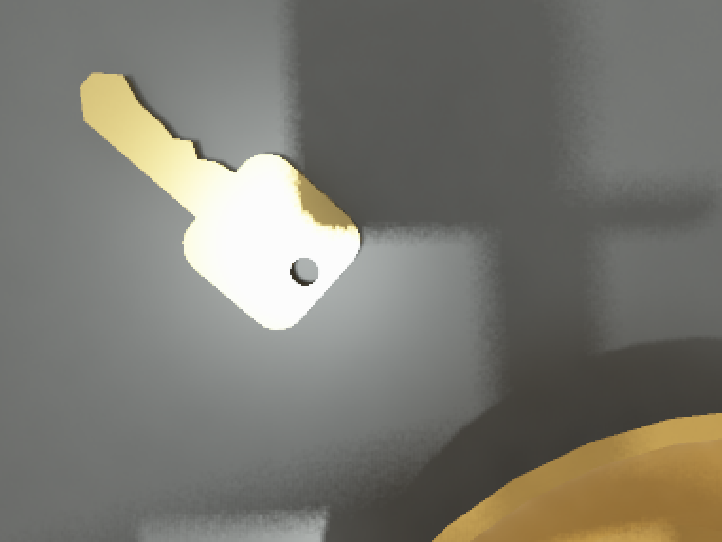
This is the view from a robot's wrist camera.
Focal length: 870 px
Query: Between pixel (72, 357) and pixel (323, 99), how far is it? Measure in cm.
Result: approx. 5.1 cm
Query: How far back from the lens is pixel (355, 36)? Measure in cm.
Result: approx. 12.1 cm
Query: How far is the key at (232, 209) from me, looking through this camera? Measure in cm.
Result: approx. 12.1 cm
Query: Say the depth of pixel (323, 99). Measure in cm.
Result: approx. 12.2 cm
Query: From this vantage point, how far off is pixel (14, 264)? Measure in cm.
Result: approx. 12.6 cm
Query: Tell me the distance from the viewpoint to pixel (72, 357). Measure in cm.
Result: approx. 12.7 cm
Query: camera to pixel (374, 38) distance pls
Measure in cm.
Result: approx. 12.1 cm
